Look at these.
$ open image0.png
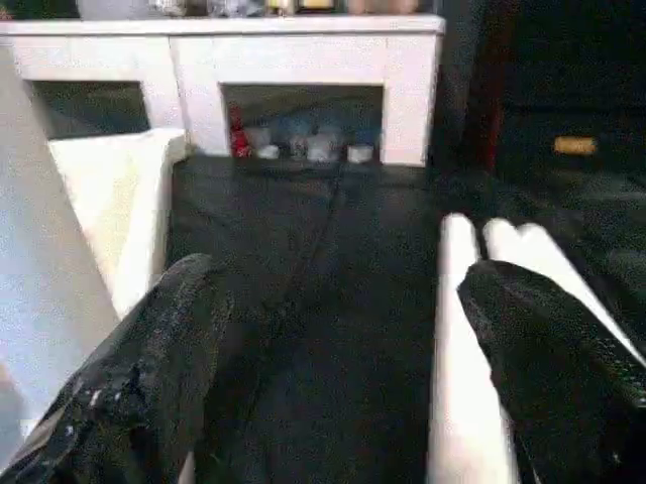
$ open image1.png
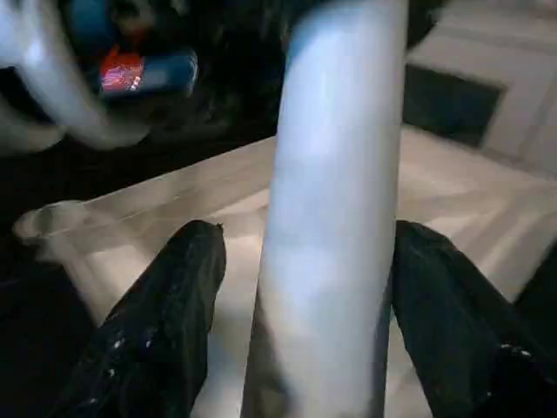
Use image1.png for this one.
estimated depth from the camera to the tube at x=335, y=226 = 3.2 in
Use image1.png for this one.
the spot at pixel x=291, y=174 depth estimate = 3.5 in
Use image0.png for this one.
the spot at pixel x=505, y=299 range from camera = 3.2 in
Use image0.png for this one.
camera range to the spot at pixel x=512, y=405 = 3.2 in
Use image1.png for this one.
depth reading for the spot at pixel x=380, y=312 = 3.3 in
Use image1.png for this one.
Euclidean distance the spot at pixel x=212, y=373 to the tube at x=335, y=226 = 7.1 in
